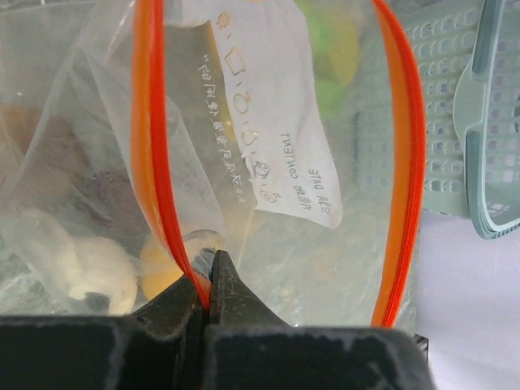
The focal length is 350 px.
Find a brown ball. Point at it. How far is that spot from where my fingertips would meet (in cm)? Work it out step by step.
Where the fingertips would meet: pixel (233, 259), depth ≈ 14.9 cm
Brown ball: pixel (1, 137), depth ≈ 25.5 cm
Ahead = object depth − fingertip depth = 25.5 − 14.9 = 10.6 cm
Right of the fingertips ≈ -16.8 cm
Down from the fingertips ≈ -7.5 cm
Total distance = √(ahead² + right² + down²) = √(10.6² + (-16.8)² + (-7.5)²) = 21.2 cm
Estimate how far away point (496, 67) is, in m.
0.49
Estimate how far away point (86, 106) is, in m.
0.29
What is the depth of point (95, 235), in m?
0.31
